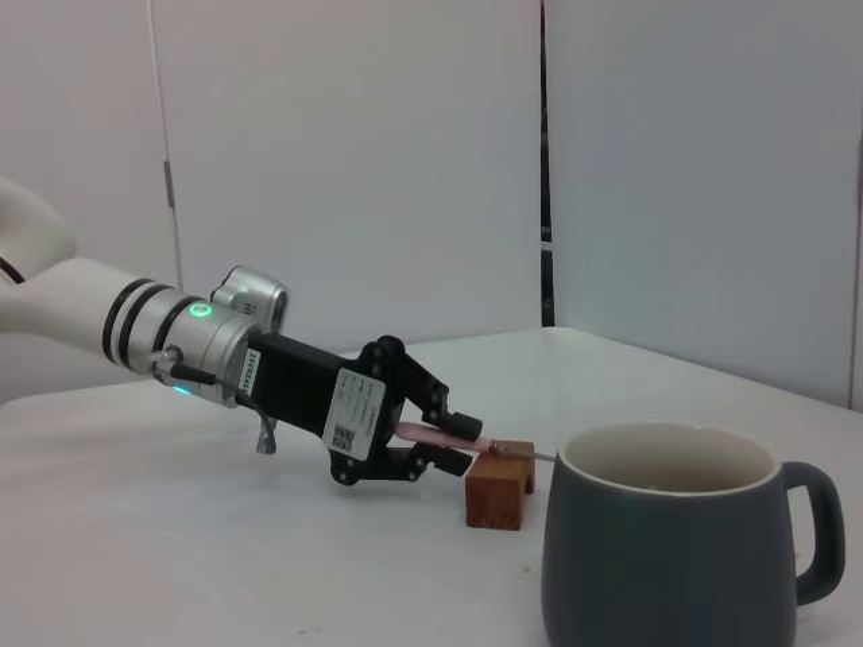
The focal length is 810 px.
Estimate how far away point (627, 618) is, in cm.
27.8
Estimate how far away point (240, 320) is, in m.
0.503
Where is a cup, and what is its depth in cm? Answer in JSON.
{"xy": [669, 553], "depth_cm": 27.0}
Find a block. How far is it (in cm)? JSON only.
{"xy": [499, 481], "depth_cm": 43.6}
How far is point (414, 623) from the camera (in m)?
0.358
